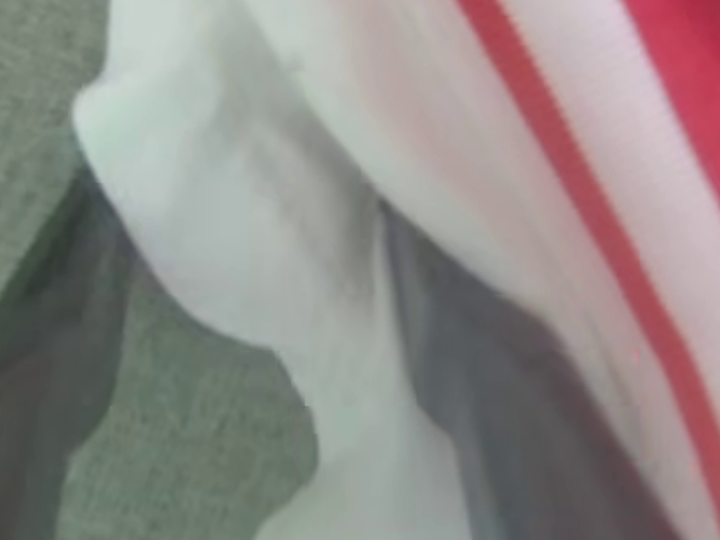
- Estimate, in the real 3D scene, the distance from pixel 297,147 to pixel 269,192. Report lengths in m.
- 0.006 m.
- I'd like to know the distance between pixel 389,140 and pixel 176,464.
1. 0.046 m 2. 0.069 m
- 1
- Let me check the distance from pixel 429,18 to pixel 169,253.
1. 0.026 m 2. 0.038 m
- 2
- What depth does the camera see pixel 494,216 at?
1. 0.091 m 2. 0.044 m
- 1
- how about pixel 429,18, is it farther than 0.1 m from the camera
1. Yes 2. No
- 2
